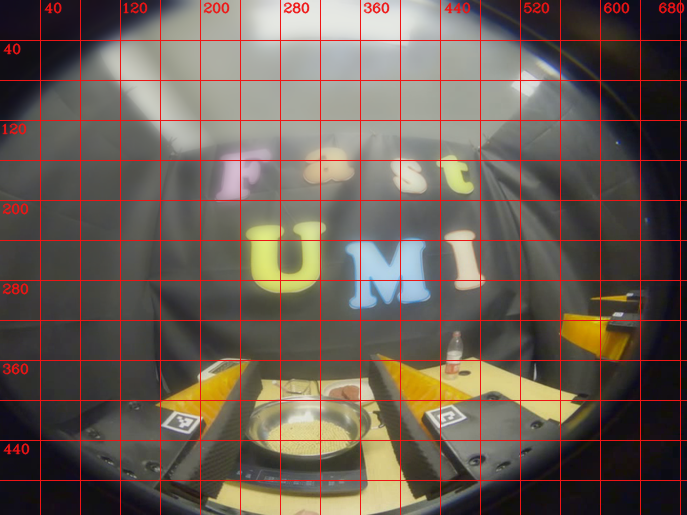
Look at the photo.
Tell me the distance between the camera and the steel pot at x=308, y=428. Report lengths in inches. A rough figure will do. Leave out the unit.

16

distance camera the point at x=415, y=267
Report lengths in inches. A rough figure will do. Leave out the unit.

41

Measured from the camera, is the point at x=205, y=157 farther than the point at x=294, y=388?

Yes

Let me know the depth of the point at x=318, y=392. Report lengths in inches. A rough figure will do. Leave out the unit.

30

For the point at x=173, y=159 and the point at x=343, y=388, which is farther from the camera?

point at x=173, y=159

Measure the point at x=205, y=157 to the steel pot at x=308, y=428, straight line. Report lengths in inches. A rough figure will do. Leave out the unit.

61

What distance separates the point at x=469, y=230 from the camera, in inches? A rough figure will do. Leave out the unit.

44

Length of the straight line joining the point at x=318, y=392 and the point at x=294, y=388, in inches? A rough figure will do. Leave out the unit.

6

